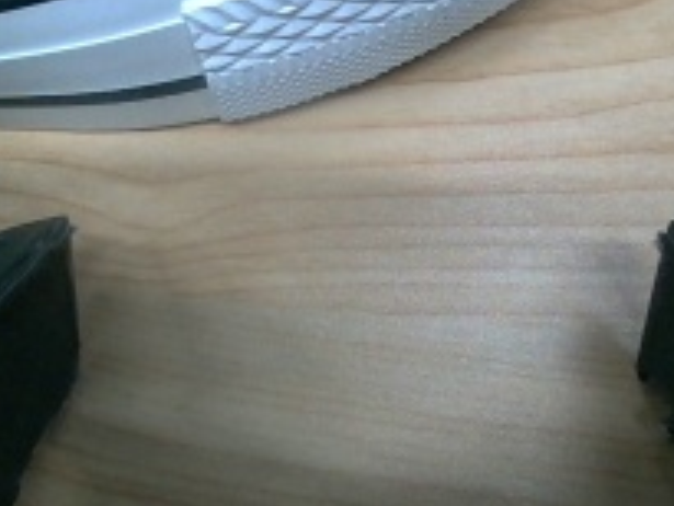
Prompt: If I'm looking through this camera, how far away is the point at column 172, row 162? (in millimetres) Number only.
Response: 114

Prompt: Which one is closer to the lens, the point at column 389, row 136 or the point at column 54, row 326, in this image?
Response: point at column 54, row 326

Prompt: I want to know how far the point at column 54, row 326 is from the point at column 313, row 90. (in millimetres) Number only.
Response: 57

Prompt: Please estimate how far the point at column 172, row 162 lies from the point at column 254, row 162. (in millimetres) Number only.
Response: 13

